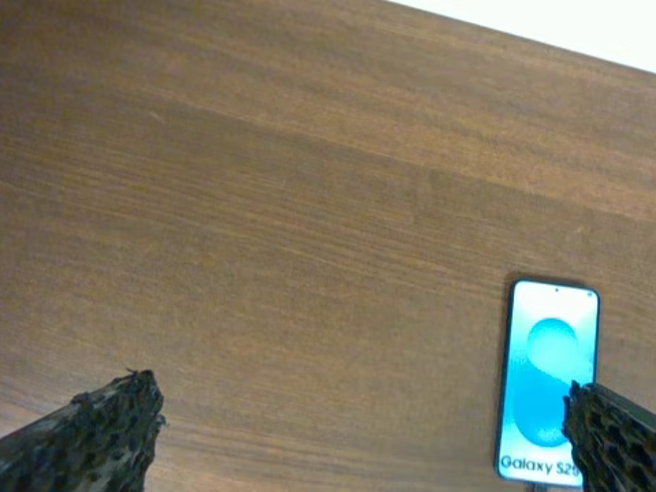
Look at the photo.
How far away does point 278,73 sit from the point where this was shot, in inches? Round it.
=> Seen from the camera, point 278,73 lies at a depth of 16 inches.
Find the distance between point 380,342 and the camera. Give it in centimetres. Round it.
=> In this image, the depth of point 380,342 is roughly 36 centimetres.
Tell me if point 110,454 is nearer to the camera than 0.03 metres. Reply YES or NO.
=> NO
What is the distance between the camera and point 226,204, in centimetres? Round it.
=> The distance between the lens and point 226,204 is 38 centimetres.
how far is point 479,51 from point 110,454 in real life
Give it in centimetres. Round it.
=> From point 110,454 to point 479,51 it is 42 centimetres.
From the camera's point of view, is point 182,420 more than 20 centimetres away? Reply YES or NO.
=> YES
